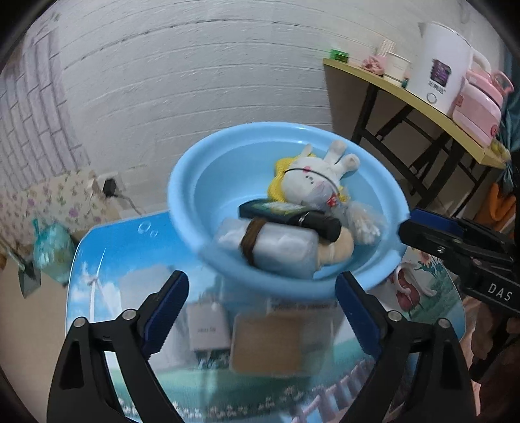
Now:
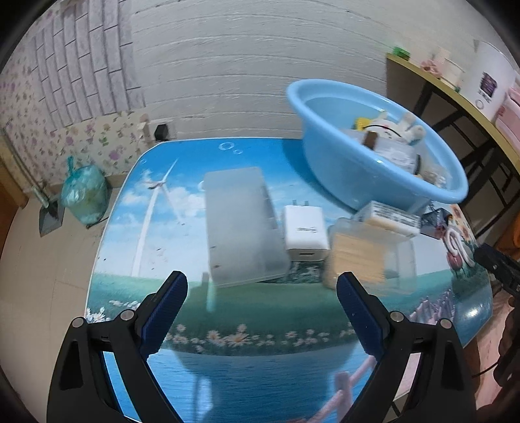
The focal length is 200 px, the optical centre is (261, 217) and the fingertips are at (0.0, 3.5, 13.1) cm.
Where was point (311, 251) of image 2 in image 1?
[213, 349]
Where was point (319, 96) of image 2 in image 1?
[225, 152]
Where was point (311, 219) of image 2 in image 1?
[210, 318]
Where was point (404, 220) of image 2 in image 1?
[314, 305]
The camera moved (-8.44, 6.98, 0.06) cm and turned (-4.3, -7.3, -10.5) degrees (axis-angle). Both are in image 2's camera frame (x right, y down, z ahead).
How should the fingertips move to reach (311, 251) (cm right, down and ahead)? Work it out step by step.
Match in image 1: (213, 349)
Lens distortion: too large to triangulate
Depth: about 16.0 cm
Right of the camera: about 4.2 cm
Down from the camera: about 2.8 cm
Offset = (right, down, depth) - fingertips = (4.2, 2.8, 16.0) - (0.0, 3.5, 13.1) = (4.2, -0.7, 2.9) cm
Would the fingertips close on that exact spot? no
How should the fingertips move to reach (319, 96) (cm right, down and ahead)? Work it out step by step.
Match in image 1: (225, 152)
Lens distortion: too large to triangulate
Depth: about 25.0 cm
Right of the camera: about 8.8 cm
Down from the camera: about -18.1 cm
Offset = (right, down, depth) - fingertips = (8.8, -18.1, 25.0) - (0.0, 3.5, 13.1) = (8.8, -21.6, 11.9) cm
Would the fingertips close on that exact spot? no
